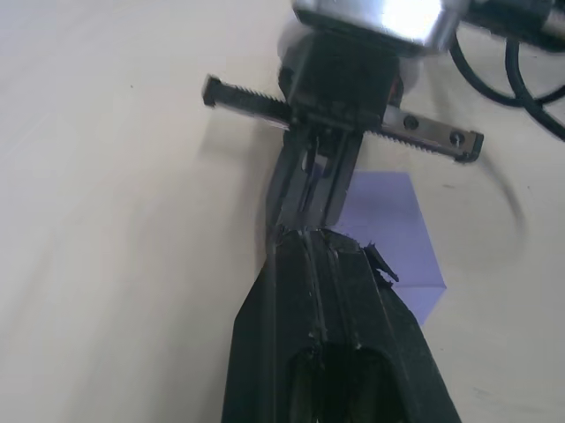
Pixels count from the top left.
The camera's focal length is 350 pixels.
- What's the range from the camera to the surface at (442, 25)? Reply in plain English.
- Relative to the camera, the surface at (442, 25) sits at a depth of 8.9 cm.
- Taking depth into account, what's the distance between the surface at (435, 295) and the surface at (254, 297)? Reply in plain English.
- Straight-line distance, the surface at (435, 295) to the surface at (254, 297): 11.3 cm.
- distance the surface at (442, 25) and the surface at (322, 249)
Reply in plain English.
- The surface at (442, 25) and the surface at (322, 249) sit about 6.7 cm from each other.
